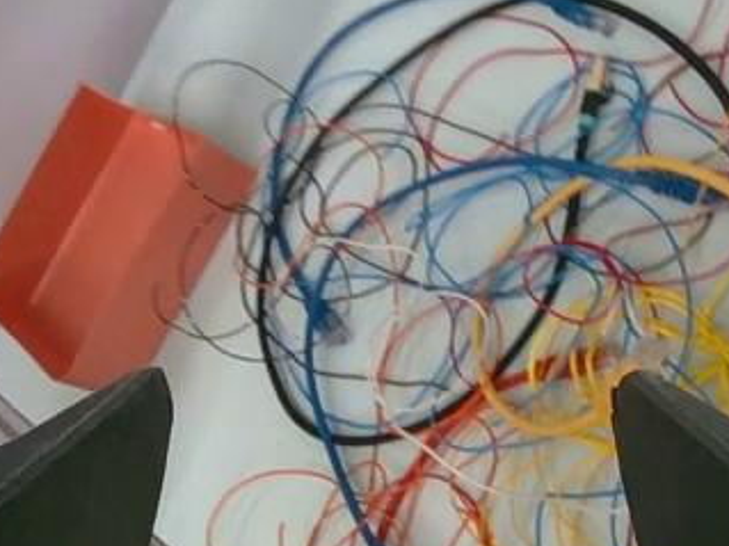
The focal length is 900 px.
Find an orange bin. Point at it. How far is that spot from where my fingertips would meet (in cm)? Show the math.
Where the fingertips would meet: pixel (389, 388), depth ~ 14.9 cm
Orange bin: pixel (115, 225), depth ~ 72.6 cm
Forward = object depth - fingertip depth = 72.6 - 14.9 = 57.7 cm
Right of the fingertips ~ -22.7 cm
Down from the fingertips ~ -6.7 cm
Total distance = sqrt(forward**2 + right**2 + down**2) = sqrt(57.7**2 + (-22.7)**2 + (-6.7)**2) = 62.4 cm
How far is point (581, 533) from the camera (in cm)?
42.6
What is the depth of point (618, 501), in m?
0.422
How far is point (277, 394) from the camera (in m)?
0.563
